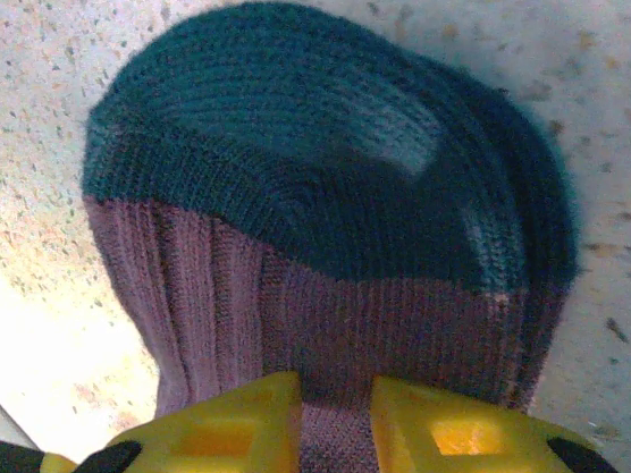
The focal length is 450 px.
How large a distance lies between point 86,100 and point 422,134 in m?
0.095

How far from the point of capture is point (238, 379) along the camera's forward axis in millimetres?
107

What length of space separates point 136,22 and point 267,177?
0.164 ft

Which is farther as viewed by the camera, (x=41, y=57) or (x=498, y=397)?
(x=41, y=57)

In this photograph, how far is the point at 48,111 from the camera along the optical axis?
0.427 feet

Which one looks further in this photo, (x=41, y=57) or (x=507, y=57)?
(x=41, y=57)

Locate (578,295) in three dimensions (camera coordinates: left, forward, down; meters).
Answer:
(-0.041, 0.067, 0.009)

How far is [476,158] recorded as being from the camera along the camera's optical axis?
0.210 feet

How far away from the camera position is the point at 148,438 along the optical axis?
0.066 meters

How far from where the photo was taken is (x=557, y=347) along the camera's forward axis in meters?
0.071

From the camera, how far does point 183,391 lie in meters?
0.123

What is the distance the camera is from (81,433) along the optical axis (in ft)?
0.652

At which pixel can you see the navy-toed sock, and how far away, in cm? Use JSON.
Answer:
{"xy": [312, 237], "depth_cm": 8.4}

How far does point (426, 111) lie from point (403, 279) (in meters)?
0.029

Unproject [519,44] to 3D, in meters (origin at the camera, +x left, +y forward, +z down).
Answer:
(-0.029, 0.060, -0.027)

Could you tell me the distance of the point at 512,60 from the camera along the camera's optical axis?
0.202 feet

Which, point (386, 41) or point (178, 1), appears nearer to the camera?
point (386, 41)
